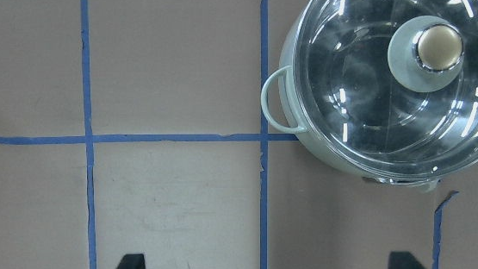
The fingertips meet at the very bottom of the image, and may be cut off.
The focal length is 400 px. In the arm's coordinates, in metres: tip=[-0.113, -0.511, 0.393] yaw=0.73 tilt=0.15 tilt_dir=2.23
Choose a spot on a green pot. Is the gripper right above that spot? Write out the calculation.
Green pot: pixel (301, 128)
Spot straight below the gripper: (249, 177)
Gap right in the image ≈ 0.053 m
Gap up in the image ≈ 0.062 m
Image right, in the arm's axes = (cos(yaw), sin(yaw)) = (cos(0.73), sin(0.73)) = (0.745, 0.667)
Image up, in the arm's axes = (-sin(yaw), cos(yaw)) = (-0.667, 0.745)
Move = gap right · image right + gap up · image up = 0.053 · (0.745, 0.667) + 0.062 · (-0.667, 0.745) = (-0.002, 0.082) m
Target = tip + move = (-0.113, -0.511) + (-0.002, 0.082) = (-0.115, -0.429) m
Distance to move = √((-0.002)² + 0.082²) = 0.082 m
Lined up (within 0.02 m)? 0.082 ≥ 0.02, so no
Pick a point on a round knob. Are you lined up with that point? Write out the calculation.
Round knob: pixel (437, 46)
Spot straight below the gripper: (249, 177)
Gap right in the image ≈ 0.158 m
Gap up in the image ≈ 0.128 m
Image right, in the arm's axes = (cos(yaw), sin(yaw)) = (cos(0.73), sin(0.73)) = (0.745, 0.667)
Image up, in the arm's axes = (-sin(yaw), cos(yaw)) = (-0.667, 0.745)
Move = gap right · image right + gap up · image up = 0.158 · (0.745, 0.667) + 0.128 · (-0.667, 0.745) = (0.032, 0.201) m
Target = tip + move = (-0.113, -0.511) + (0.032, 0.201) = (-0.081, -0.310) m
Distance to move = √(0.032² + 0.201²) = 0.204 m
Lined up (within 0.02 m)? 0.204 ≥ 0.02, so no
